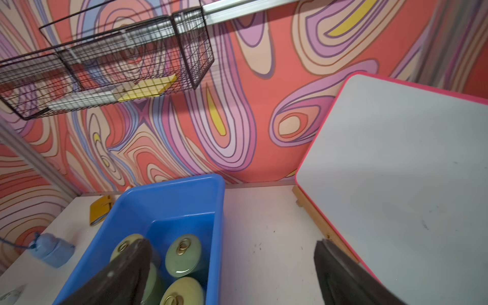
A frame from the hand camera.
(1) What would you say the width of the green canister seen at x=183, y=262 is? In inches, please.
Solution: 3.1
